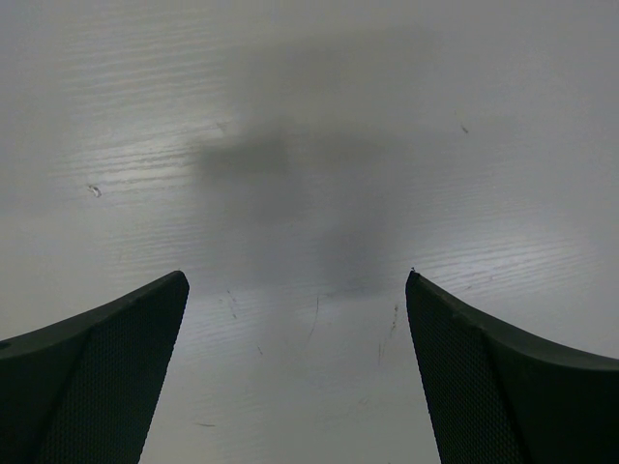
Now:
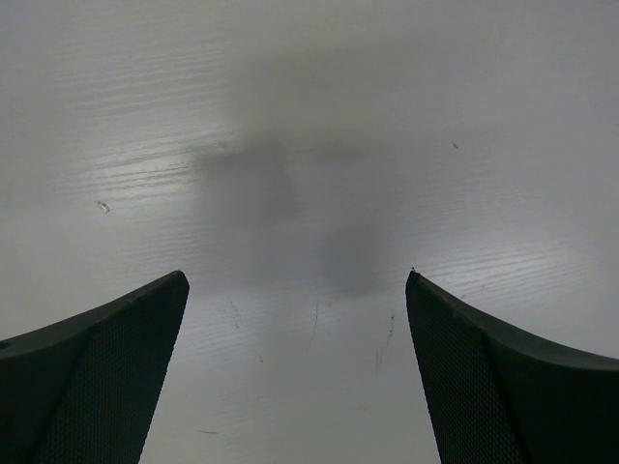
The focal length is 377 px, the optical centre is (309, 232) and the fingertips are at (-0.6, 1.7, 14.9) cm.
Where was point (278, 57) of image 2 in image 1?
[282, 43]
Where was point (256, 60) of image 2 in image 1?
[259, 46]
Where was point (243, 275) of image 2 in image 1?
[241, 264]
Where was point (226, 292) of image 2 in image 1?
[224, 282]
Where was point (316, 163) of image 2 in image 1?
[321, 155]
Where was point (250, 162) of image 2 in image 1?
[251, 154]
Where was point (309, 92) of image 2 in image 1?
[315, 81]
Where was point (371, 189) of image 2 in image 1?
[378, 179]
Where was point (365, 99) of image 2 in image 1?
[375, 88]
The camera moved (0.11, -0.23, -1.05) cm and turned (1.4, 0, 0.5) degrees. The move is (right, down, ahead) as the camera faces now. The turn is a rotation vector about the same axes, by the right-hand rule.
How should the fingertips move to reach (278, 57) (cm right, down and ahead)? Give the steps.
Match in image 1: (282, 43)
Lens distortion: small
Corrected for the turn = (282, 43) rotated by (-1.4, 0, -0.5) degrees = (281, 55)
Disparity in x = 281 − 278 = 3 px, too small to triangulate
Depth ≈ 21.0 cm
Right of the camera = (x − centre x) × depth / focal length = (278 − 309) × 21.0 / 377 = -1.7 cm
Down from the camera = (y − centre y) × depth / focal length = (57 − 232) × 21.0 / 377 = -9.7 cm
From the fingertips = (right, down, depth) − fingertips = (-1.7, -9.7, 21.0) − (-0.6, 1.7, 14.9) = (-1.1, -11.4, 6.1) cm
Is that point where the fingertips would close? no
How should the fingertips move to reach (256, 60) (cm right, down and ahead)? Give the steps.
Match in image 1: (259, 46)
Lens distortion: small
Corrected for the turn = (259, 46) rotated by (-1.4, 0, -0.5) degrees = (258, 58)
Disparity in x = 258 − 256 = 2 px, too small to triangulate
Depth ≈ 20.8 cm
Right of the camera = (x − centre x) × depth / focal length = (256 − 309) × 20.8 / 377 = -2.9 cm
Down from the camera = (y − centre y) × depth / focal length = (60 − 232) × 20.8 / 377 = -9.5 cm
From the fingertips = (right, down, depth) − fingertips = (-2.9, -9.5, 20.8) − (-0.6, 1.7, 14.9) = (-2.3, -11.2, 5.9) cm
Is that point where the fingertips would close? no
